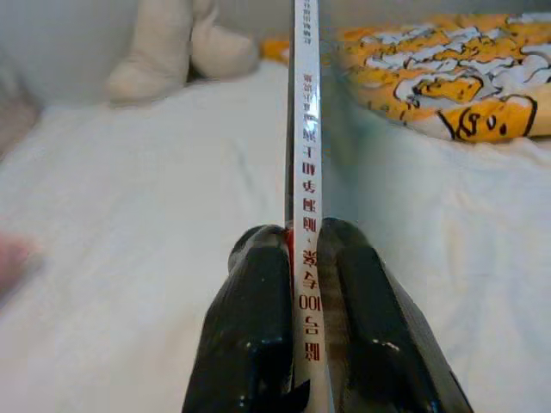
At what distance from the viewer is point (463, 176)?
0.435m

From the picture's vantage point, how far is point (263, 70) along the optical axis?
3.467 feet

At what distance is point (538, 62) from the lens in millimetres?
674

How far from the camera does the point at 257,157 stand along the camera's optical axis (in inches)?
22.32

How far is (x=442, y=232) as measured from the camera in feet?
1.177

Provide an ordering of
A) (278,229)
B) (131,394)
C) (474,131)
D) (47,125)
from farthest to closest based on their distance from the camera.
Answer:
(47,125), (474,131), (131,394), (278,229)

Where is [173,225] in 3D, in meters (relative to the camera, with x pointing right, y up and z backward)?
(-0.127, -0.027, -0.443)

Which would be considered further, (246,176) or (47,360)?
(246,176)

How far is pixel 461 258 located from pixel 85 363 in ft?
1.121

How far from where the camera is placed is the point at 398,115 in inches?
23.11

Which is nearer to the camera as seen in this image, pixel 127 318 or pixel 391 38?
pixel 127 318

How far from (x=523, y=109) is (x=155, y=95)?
33.22 inches

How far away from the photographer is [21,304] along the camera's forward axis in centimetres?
35.7

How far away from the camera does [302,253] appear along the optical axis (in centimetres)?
8.7

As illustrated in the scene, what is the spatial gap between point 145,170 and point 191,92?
452 millimetres

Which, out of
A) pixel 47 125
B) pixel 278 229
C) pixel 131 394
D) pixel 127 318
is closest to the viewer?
pixel 278 229

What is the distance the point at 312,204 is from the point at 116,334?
0.285 metres

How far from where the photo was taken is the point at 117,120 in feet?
2.834

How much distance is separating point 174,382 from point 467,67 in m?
0.785

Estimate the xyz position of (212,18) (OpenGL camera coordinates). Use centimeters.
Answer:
(-17.9, 53.7, -100.6)

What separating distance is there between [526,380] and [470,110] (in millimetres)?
396

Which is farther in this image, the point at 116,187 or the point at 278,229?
the point at 116,187

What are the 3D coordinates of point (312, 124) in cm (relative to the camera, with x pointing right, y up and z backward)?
(1.1, 2.3, -10.2)
